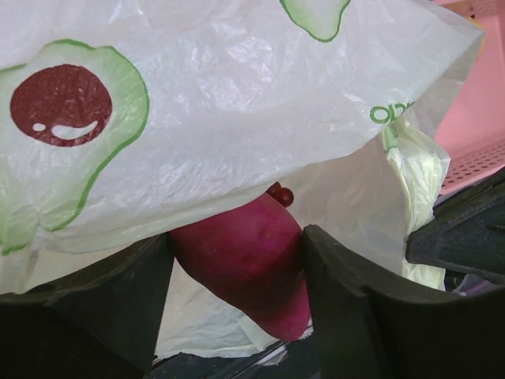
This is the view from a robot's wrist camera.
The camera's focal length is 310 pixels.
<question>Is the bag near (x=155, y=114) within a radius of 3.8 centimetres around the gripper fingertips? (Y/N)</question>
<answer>N</answer>
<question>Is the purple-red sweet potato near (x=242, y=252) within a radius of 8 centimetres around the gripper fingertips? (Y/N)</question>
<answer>Y</answer>
